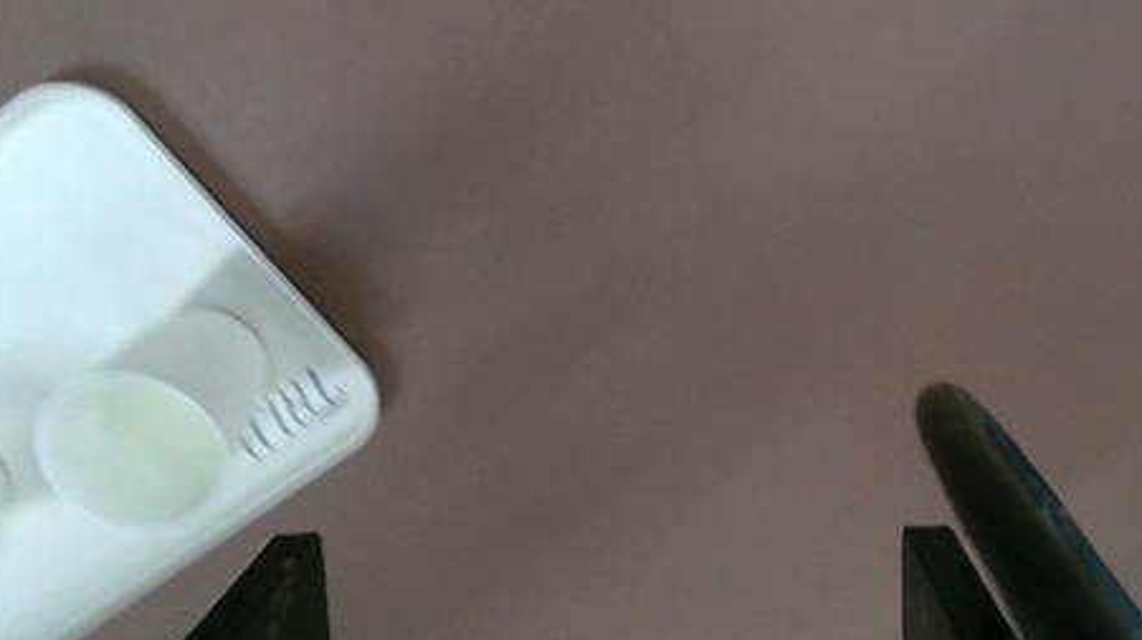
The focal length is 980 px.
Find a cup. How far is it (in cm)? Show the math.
Location: (127, 449)
Edge pixels: (119, 356), (207, 498)
Size in the image = √((207 - 119)² + (498 - 356)²) = 167 px
Actual size ≈ 7.2 cm
Depth = focal length · actual size / size in the image = 980 · 7.2 / 167 = 42.3 cm
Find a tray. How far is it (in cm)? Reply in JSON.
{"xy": [41, 211], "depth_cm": 44.6}
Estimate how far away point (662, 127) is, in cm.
45.2
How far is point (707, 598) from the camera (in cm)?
53.7
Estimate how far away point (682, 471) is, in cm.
51.1
